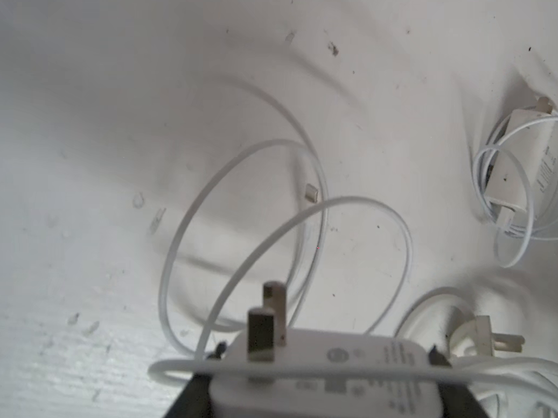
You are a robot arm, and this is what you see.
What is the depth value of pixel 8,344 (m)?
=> 0.151 m or so.
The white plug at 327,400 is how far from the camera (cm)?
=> The depth is 7.5 cm.
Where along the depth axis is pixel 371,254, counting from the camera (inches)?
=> Somewhere near 8.3 in.
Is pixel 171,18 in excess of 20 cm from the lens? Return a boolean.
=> False
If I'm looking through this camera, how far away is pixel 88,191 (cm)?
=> The camera is 14.7 cm from pixel 88,191.
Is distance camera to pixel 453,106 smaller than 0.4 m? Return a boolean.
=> True
